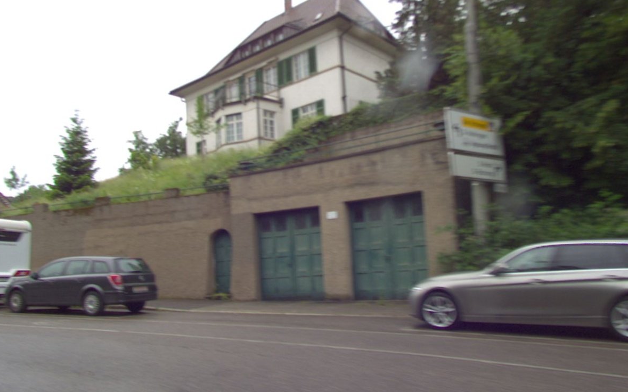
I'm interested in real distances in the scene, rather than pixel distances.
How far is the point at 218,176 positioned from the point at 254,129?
11542 mm

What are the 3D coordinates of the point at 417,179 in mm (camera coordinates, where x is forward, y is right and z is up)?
(14181, 2694, 406)

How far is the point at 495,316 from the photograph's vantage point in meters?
8.40

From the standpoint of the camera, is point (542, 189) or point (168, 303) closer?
point (542, 189)

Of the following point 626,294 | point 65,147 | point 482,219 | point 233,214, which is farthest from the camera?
point 65,147

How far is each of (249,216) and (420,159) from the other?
5.72 metres

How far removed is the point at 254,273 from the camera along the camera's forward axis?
16467mm

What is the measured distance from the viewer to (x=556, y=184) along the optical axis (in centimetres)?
1603

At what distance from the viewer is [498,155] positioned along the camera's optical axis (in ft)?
43.8

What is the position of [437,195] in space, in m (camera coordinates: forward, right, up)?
(13.84, 3.13, 0.00)

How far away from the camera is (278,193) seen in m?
16.4

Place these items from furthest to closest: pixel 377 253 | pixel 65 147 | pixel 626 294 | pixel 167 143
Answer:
pixel 167 143
pixel 65 147
pixel 377 253
pixel 626 294

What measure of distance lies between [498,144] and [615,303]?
6421 mm

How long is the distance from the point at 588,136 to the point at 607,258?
590 cm

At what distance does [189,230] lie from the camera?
1794 cm

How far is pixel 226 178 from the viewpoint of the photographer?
1927 centimetres

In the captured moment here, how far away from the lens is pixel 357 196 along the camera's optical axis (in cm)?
1508

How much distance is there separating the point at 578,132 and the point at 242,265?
9.92m

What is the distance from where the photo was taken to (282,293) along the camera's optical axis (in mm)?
16266

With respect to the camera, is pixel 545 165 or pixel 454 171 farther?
pixel 545 165

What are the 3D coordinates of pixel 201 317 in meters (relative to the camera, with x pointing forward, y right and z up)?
(11.78, -2.56, -2.69)

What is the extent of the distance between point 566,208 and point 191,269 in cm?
1129

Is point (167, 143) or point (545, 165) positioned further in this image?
point (167, 143)
